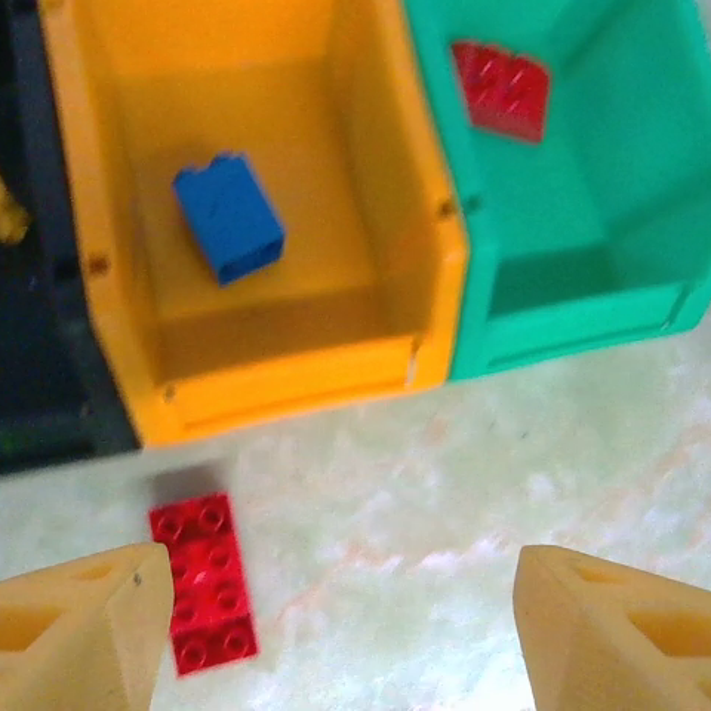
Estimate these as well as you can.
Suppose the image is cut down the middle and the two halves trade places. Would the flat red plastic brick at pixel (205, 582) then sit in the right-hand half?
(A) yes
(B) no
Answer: A
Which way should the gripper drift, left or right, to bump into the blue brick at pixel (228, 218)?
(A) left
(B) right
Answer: A
